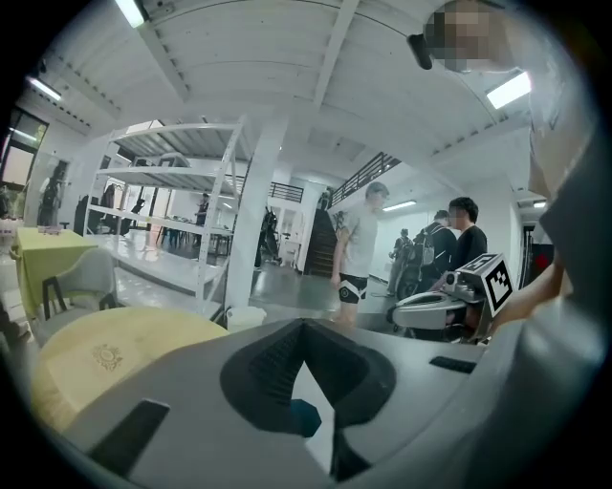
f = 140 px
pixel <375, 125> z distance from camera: 60.7 inches.
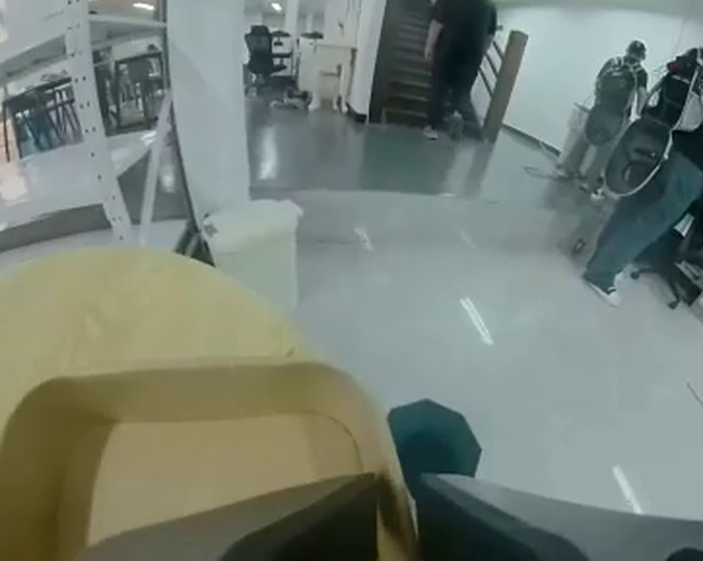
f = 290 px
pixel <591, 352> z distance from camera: 43.7 inches.
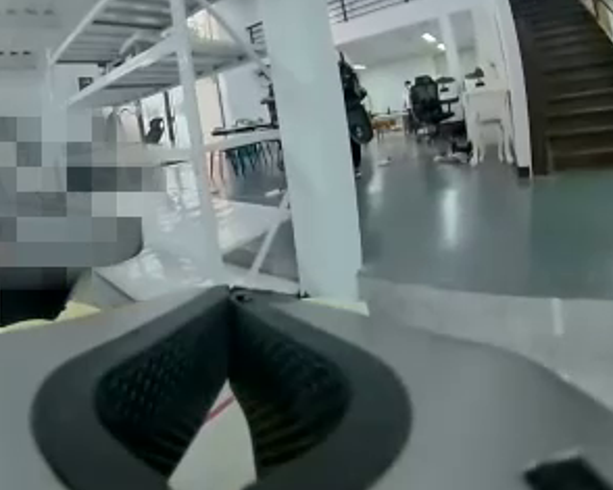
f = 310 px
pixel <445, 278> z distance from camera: 59.3 inches.
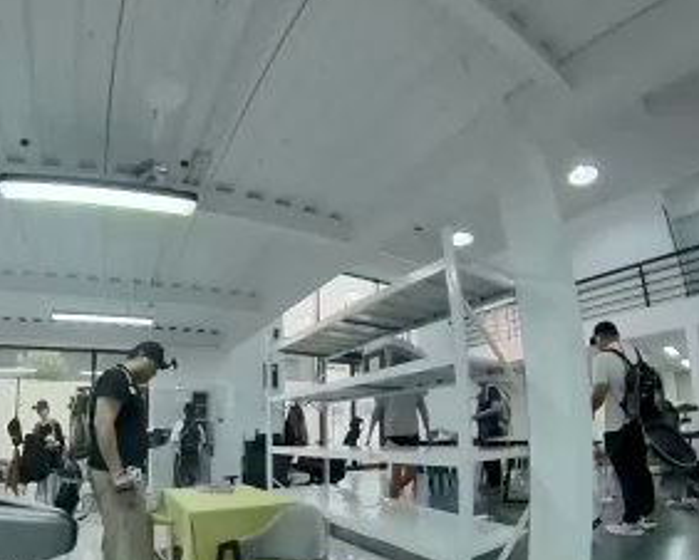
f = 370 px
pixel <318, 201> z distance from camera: 116.4 inches.
